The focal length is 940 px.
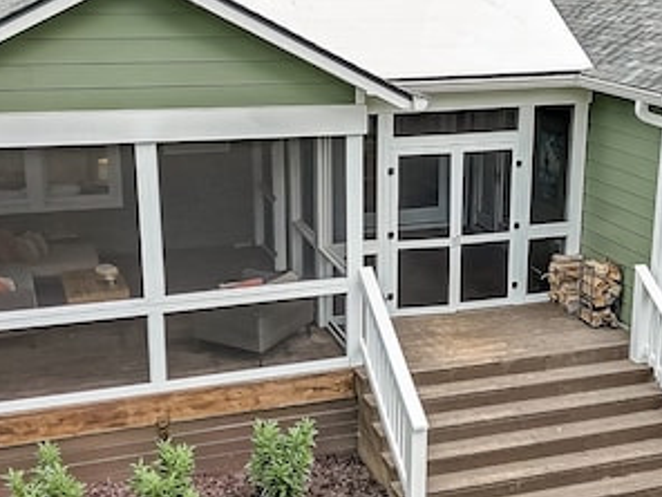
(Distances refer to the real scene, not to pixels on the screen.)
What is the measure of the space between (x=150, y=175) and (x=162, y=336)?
1420 mm

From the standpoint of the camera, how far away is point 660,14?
9547 mm

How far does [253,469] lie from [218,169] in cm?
305

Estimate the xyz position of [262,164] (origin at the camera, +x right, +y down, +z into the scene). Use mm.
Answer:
(-682, -849, 9541)

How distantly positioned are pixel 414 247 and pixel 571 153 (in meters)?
1.94

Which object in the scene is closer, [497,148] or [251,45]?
[251,45]

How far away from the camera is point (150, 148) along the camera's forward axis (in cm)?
779

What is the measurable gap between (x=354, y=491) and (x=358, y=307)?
162 centimetres

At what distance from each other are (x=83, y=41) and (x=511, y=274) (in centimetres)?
495

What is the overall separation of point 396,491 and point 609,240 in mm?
3494

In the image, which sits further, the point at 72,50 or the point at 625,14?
the point at 625,14

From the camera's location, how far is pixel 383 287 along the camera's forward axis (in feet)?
31.3

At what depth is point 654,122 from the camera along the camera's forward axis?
333 inches

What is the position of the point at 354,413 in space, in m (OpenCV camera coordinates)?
(0.23, 1.53, 8.77)

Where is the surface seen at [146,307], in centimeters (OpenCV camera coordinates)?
(-155, 50, 806)

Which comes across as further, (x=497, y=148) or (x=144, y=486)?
(x=497, y=148)

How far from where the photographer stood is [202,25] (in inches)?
302

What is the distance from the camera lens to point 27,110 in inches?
294

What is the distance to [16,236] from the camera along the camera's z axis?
9.19 meters

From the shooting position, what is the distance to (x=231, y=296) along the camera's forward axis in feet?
27.2

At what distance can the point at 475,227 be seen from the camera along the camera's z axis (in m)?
9.75
